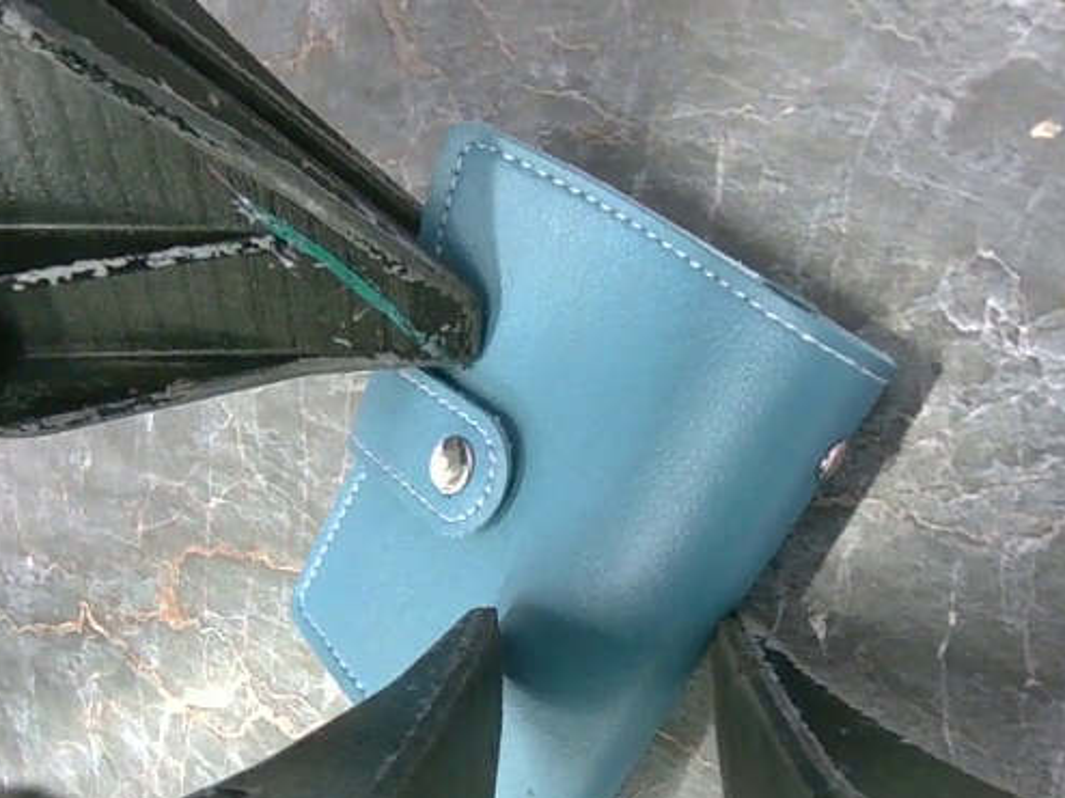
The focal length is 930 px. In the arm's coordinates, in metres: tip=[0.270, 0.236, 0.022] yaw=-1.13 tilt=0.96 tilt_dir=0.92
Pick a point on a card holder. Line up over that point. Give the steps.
Card holder: pixel (578, 486)
Spot straight below the gripper: (606, 625)
Offset right in the image: about -0.001 m
Offset up in the image: about 0.021 m
Image right, in the arm's axes = (cos(yaw), sin(yaw)) = (cos(-1.13), sin(-1.13)) = (0.427, -0.904)
Image up, in the arm's axes = (-sin(yaw), cos(yaw)) = (0.904, 0.427)
Move = offset right * image right + offset up * image up = -0.001 * (0.427, -0.904) + 0.021 * (0.904, 0.427) = (0.019, 0.010) m
New position = tip + move = (0.270, 0.236) + (0.019, 0.010) = (0.289, 0.246) m
Length of the move = sqrt(0.019^2 + 0.010^2) = 0.021 m
Lined up before the move (within 0.02 m)? 0.021 >= 0.02, so no
